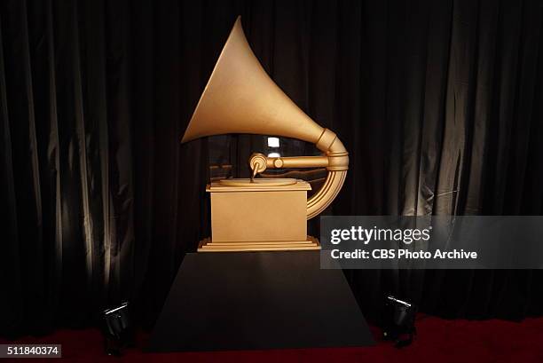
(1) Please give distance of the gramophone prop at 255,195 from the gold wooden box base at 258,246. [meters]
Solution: The actual distance between the gramophone prop at 255,195 and the gold wooden box base at 258,246 is close to 0.33 m.
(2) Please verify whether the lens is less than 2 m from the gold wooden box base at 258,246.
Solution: No
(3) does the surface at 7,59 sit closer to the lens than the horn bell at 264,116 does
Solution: No
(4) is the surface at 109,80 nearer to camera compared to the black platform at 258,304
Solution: No
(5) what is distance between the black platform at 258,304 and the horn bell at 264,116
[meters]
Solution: distance from the black platform at 258,304 to the horn bell at 264,116 is roughly 1.23 m
